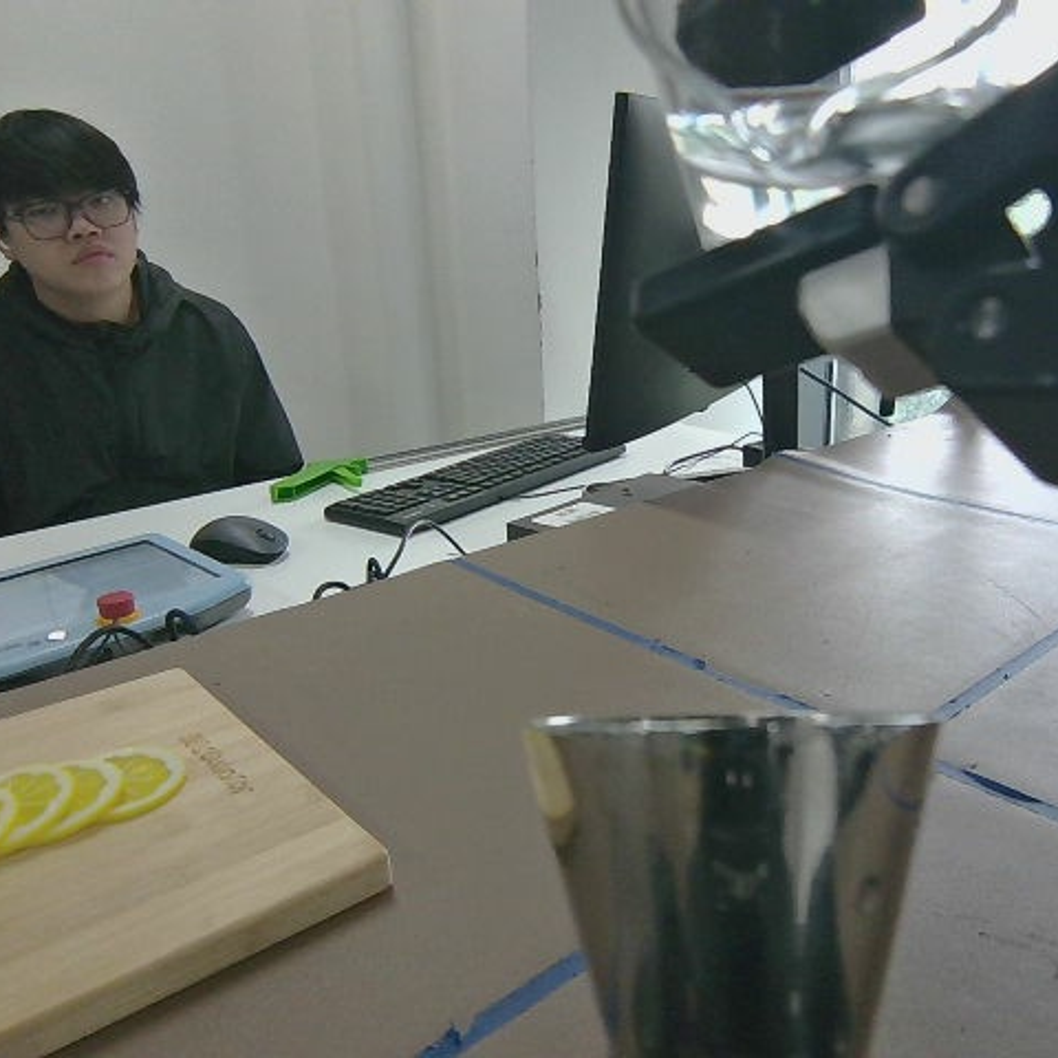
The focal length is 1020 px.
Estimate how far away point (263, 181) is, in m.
2.558
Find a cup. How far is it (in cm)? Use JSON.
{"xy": [730, 871], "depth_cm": 11.9}
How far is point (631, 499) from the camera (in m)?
1.066
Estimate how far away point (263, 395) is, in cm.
161.4
